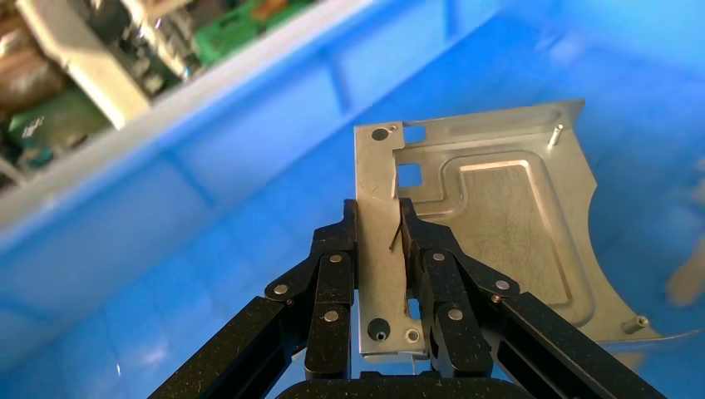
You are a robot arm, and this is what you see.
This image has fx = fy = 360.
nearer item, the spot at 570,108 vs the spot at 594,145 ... spot at 570,108
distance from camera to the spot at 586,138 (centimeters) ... 26
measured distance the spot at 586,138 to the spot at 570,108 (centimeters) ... 9
